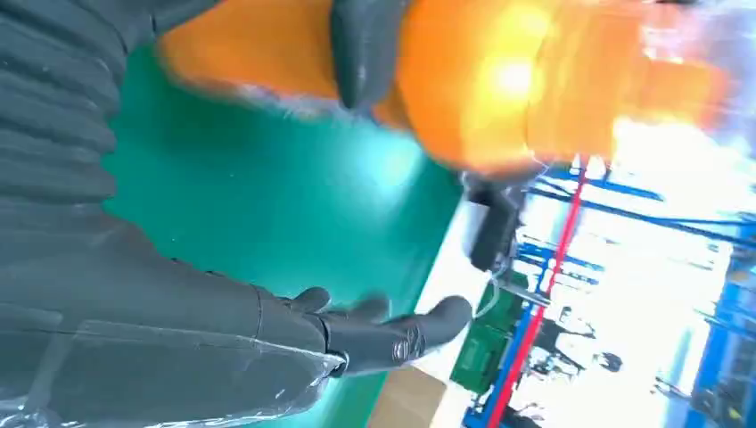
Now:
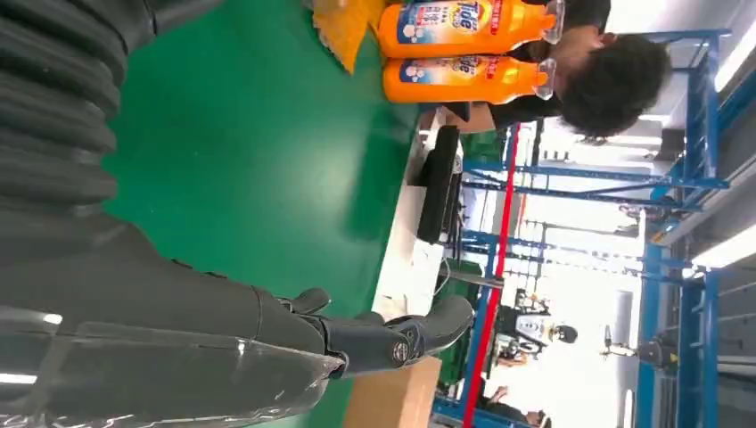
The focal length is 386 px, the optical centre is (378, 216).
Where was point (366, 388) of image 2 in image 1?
[388, 410]
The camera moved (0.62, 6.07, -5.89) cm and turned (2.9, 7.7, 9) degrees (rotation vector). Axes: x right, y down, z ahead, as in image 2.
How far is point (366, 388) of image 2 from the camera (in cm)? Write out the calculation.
Same point in image 1: (388, 410)
Lens distortion: small
Without the rotation = (388, 410) rotated by (-2.9, -7.7, -9) degrees = (368, 435)
Disparity in y = 435 − 388 = 47 px
Pixels from centre = 435 − 216 = 219 px
Depth = (focal length × move down − pixels from centre × move ahead) / disparity = (386 × 6.07 − 219 × (-5.89)) / 47 = (2343.02 − (-1289.91)) / 47 = 3632.93 / 47 = 77.3 cm
